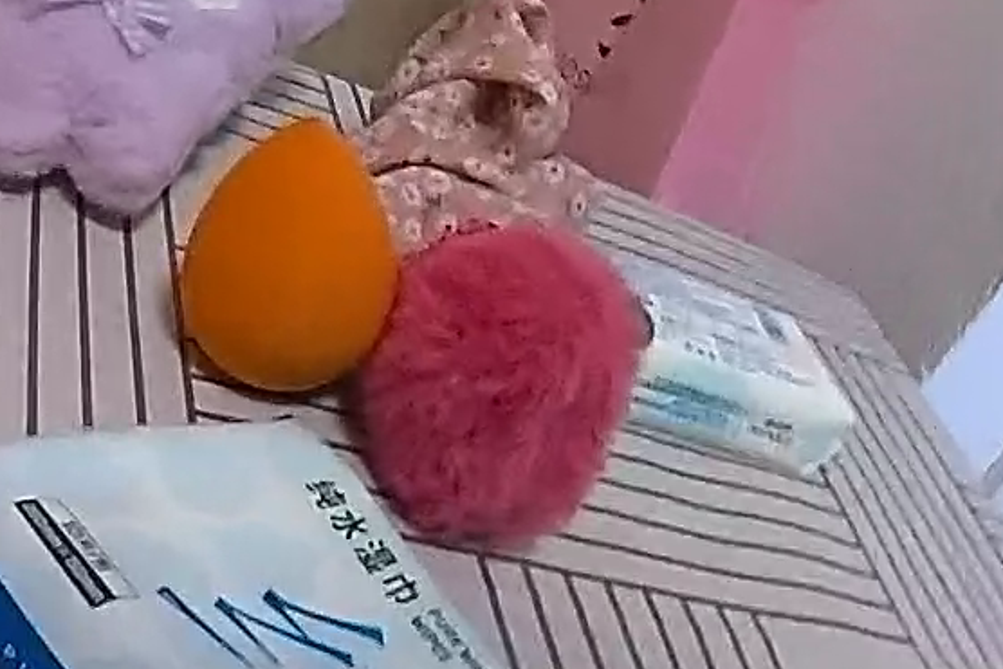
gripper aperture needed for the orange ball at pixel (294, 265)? 4.4 cm
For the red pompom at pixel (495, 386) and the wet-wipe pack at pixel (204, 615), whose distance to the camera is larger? the red pompom
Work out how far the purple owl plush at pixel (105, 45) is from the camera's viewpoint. 26.5 cm
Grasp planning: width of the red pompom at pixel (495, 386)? 4.4 cm
